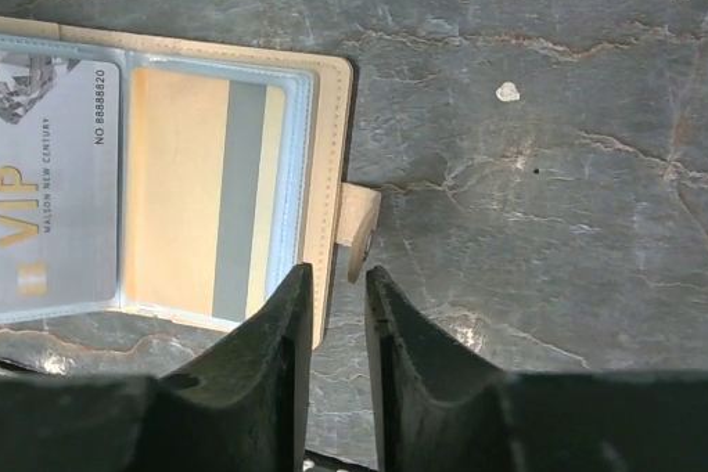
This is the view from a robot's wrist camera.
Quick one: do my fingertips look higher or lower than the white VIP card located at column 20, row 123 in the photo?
Lower
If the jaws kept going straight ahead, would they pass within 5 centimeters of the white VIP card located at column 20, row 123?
No
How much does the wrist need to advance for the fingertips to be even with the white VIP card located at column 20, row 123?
2.0 inches
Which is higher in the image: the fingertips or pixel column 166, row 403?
The fingertips
